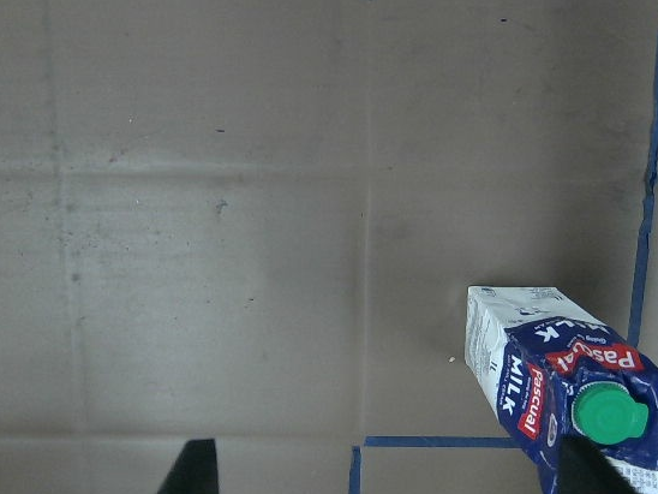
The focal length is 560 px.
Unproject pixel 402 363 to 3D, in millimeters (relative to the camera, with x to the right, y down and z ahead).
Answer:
(63, 100, 476)

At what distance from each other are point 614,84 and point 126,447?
50.8 centimetres

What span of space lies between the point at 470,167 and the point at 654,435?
0.774 ft

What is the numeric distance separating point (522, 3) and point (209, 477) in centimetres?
41.4

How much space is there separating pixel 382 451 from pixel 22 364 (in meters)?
0.32

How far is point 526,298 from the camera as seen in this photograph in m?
0.43

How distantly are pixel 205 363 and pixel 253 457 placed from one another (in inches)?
3.77

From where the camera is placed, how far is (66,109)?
1.458 feet

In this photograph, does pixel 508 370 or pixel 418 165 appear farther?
pixel 418 165

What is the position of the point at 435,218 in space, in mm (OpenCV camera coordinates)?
(87, -24, 454)

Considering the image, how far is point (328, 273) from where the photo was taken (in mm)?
463

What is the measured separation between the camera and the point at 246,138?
446mm

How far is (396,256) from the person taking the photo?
0.46m

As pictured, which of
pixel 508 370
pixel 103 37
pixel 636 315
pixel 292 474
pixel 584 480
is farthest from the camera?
pixel 292 474

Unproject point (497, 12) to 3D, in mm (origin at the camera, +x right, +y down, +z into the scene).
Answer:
(129, -180, 425)

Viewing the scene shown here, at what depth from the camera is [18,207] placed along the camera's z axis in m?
0.46

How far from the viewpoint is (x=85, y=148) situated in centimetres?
44.9

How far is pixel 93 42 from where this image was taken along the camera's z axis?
1.428 feet

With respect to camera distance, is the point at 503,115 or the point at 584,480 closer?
the point at 584,480

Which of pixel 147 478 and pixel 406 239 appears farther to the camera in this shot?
pixel 147 478

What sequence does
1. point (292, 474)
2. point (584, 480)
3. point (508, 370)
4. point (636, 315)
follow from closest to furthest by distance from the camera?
point (584, 480) → point (508, 370) → point (636, 315) → point (292, 474)

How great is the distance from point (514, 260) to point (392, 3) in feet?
0.74

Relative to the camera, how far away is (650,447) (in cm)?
28.4
